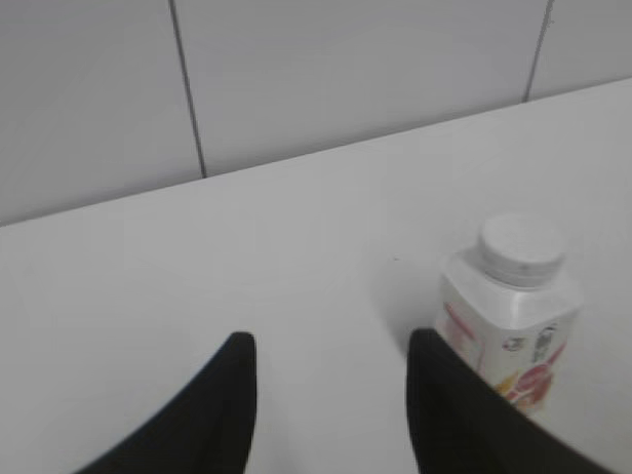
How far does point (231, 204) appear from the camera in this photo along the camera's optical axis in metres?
0.468

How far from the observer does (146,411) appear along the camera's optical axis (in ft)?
1.036

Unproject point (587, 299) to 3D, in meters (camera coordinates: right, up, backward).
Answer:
(0.193, -0.044, -0.361)

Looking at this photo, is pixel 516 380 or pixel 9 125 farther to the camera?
pixel 9 125

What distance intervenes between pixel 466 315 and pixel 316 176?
271mm

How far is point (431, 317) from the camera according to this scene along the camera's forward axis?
14.06 inches

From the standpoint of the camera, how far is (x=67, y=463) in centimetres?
29.4

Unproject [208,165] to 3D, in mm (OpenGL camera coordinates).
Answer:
(-108, 72, -508)

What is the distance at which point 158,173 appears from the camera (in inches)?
19.48

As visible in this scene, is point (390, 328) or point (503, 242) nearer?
point (503, 242)

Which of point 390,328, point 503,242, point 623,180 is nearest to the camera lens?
point 503,242

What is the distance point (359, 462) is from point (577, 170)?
350 mm

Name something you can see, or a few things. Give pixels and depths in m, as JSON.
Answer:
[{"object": "bottle", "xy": [511, 318], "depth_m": 0.235}]

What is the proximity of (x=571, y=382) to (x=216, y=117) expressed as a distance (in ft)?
1.188

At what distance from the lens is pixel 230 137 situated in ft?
1.630

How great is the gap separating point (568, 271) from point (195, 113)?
0.345m

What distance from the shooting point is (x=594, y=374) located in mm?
316

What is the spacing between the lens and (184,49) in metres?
0.429
